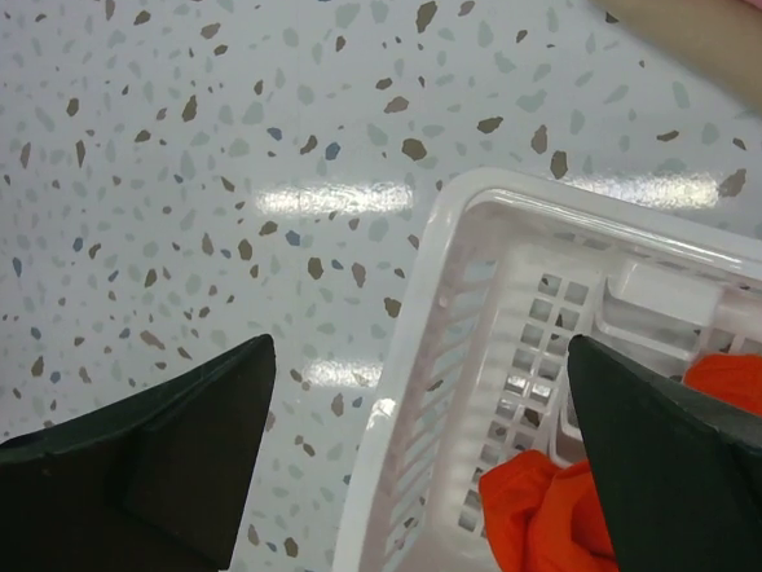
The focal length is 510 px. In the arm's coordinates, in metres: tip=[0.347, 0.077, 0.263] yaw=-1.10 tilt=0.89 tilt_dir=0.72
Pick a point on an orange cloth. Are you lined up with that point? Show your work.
Orange cloth: pixel (547, 536)
Where the gripper would land if it went straight down: (517, 301)
Gap right in the image ~ 0.028 m
Gap up in the image ~ -0.130 m
Image right, in the arm's axes = (cos(yaw), sin(yaw)) = (cos(-1.10), sin(-1.10)) = (0.454, -0.891)
Image up, in the arm's axes = (-sin(yaw), cos(yaw)) = (0.891, 0.454)
Move = gap right * image right + gap up * image up = 0.028 * (0.454, -0.891) + (-0.130) * (0.891, 0.454) = (-0.103, -0.084) m
Target = tip + move = (0.347, 0.077) + (-0.103, -0.084) = (0.244, -0.007) m
Distance to move = sqrt((-0.103)**2 + (-0.084)**2) = 0.133 m
Lined up (within 0.02 m)? 0.133 >= 0.02, so no
